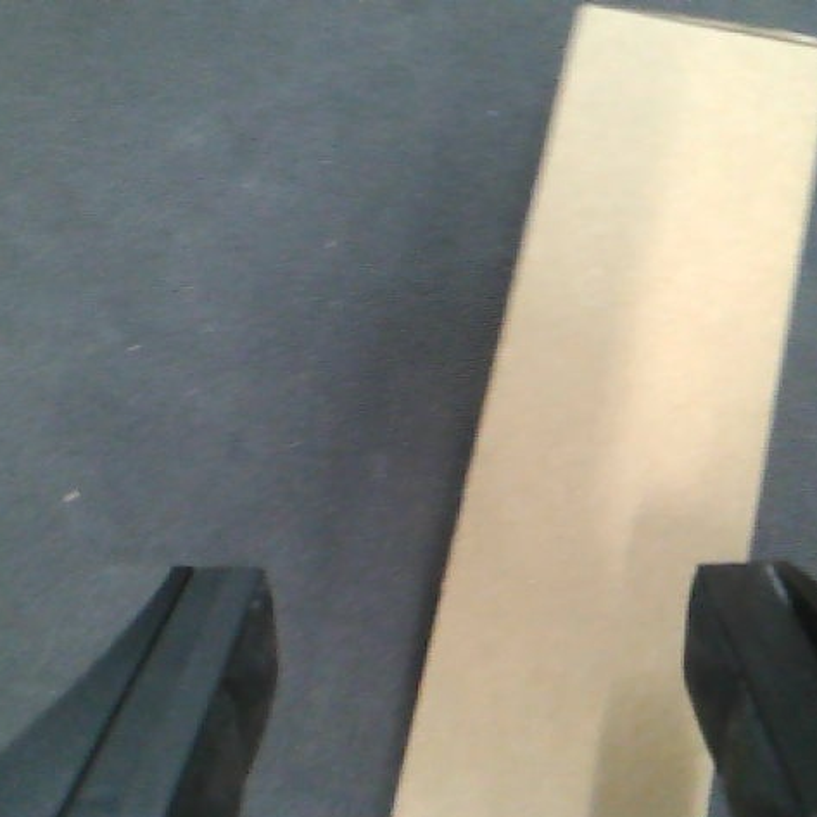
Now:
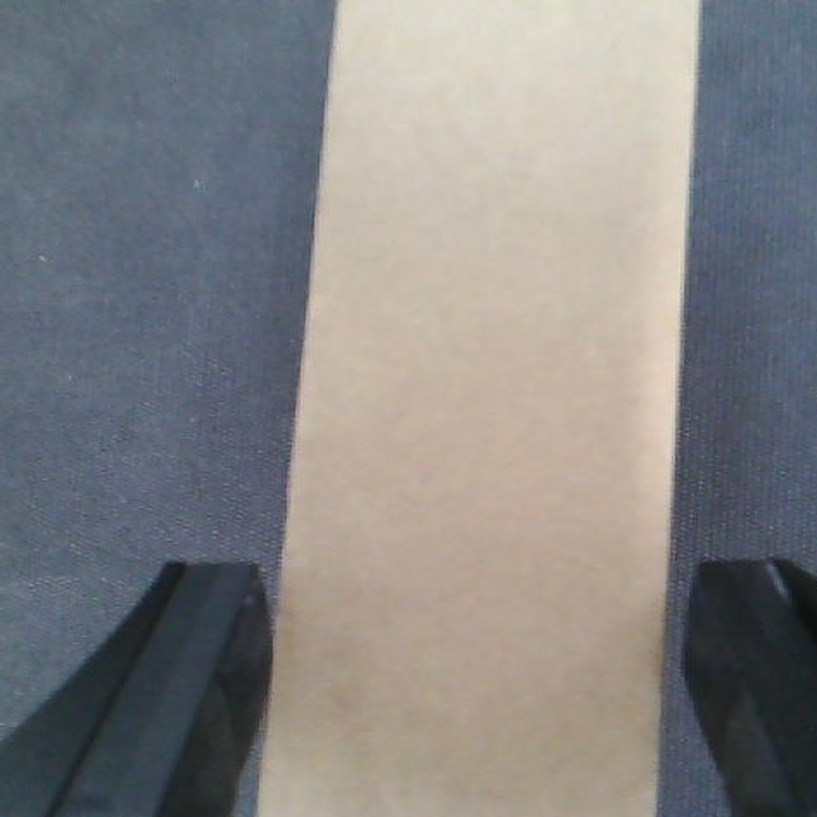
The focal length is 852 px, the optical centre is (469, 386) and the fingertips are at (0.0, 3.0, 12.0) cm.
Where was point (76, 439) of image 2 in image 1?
[191, 447]
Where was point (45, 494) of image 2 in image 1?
[156, 491]
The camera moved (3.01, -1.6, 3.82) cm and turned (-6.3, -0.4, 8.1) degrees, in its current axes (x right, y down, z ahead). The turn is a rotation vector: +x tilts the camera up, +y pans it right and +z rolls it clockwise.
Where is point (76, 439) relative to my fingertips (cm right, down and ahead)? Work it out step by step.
Same point in image 1: (191, 447)
Lens distortion: small
Without the rotation = (191, 447) rotated by (6.3, 0.4, -8.1) degrees = (203, 391)
Parallax in x = 203 − 76 = 127 px
Pixels from centre = 203 − 469 = -266 px
Depth = (focal length × move right − pixels from centre × move ahead) / parallax = (852 × 3.01 − (-266) × 3.82) / 127 = (2564.52 − (-1016.12)) / 127 = 3580.64 / 127 = 28.2 cm
Right of the camera = (x − centre x) × depth / focal length = (76 − 469) × 28.2 / 852 = -13.0 cm
Down from the camera = (y − centre y) × depth / focal length = (439 − 386) × 28.2 / 852 = 1.8 cm
Offset = (right, down, depth) − fingertips = (-13.0, 1.8, 28.2) − (0.0, 3.0, 12.0) = (-13.0, -1.2, 16.2) cm
Would closing now pinch that exact spot? no
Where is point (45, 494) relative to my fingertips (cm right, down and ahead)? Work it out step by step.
Same point in image 1: (156, 491)
Lens distortion: small
Without the rotation = (156, 491) rotated by (6.3, 0.4, -8.1) degrees = (177, 439)
Parallax in x = 177 − 45 = 132 px
Pixels from centre = 177 − 469 = -292 px
Depth = (focal length × move right − pixels from centre × move ahead) / parallax = (852 × 3.01 − (-292) × 3.82) / 132 = (2564.52 − (-1115.44)) / 132 = 3679.96 / 132 = 27.9 cm
Right of the camera ≈ -13.7 cm
Down from the camera ≈ 3.5 cm
Offset = (right, down, depth) − fingertips = (-13.7, 3.5, 27.9) − (0.0, 3.0, 12.0) = (-13.7, 0.5, 15.9) cm
Would closing now pinch that exact spot? no
